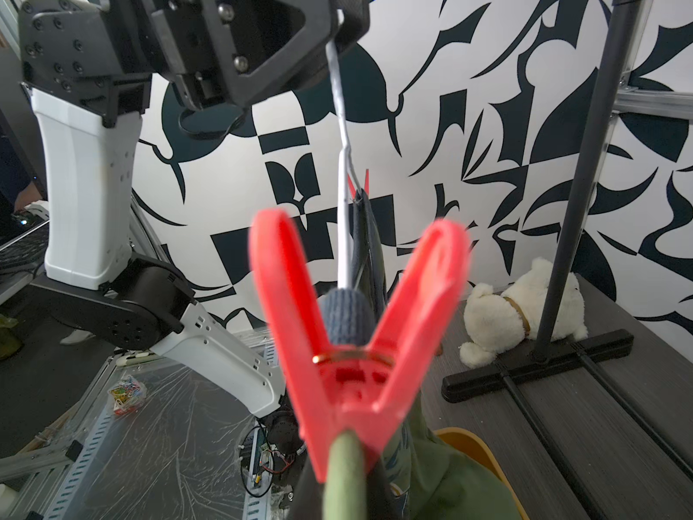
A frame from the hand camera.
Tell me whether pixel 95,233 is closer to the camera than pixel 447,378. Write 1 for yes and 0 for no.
1
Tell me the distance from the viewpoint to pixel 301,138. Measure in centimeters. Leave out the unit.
58.5
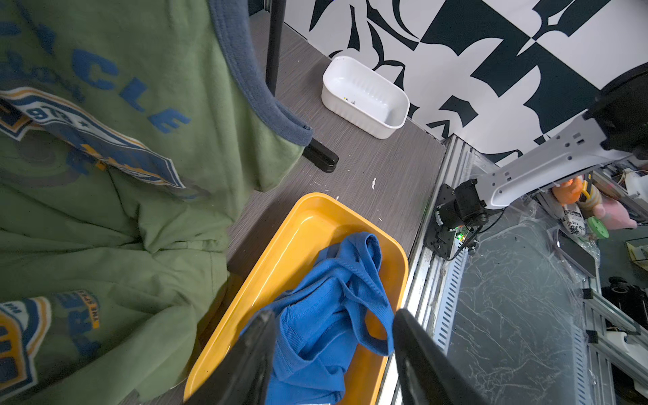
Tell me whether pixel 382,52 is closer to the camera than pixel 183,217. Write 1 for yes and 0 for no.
0
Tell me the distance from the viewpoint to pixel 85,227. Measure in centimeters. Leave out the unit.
29.3
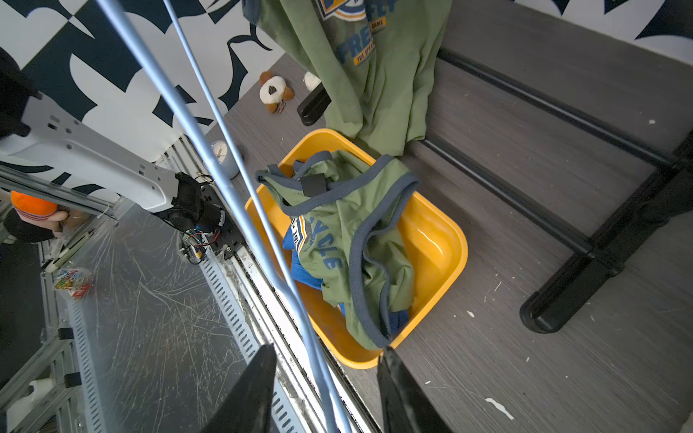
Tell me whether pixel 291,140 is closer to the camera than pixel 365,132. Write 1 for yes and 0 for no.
0
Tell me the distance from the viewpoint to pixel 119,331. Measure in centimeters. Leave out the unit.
56.7
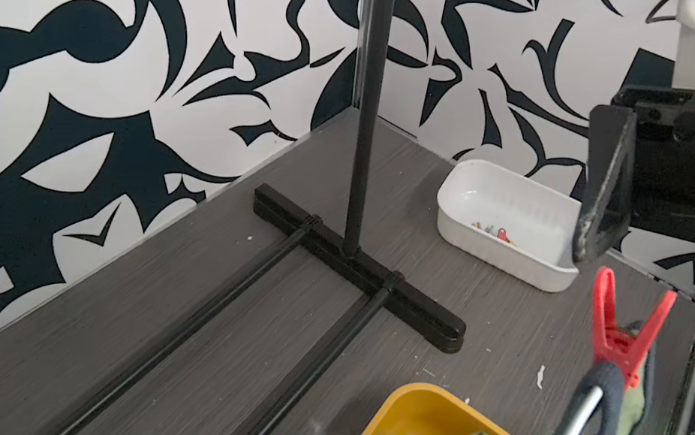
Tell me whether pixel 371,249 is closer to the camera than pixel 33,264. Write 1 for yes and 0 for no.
0
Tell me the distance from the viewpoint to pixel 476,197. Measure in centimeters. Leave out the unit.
89.3
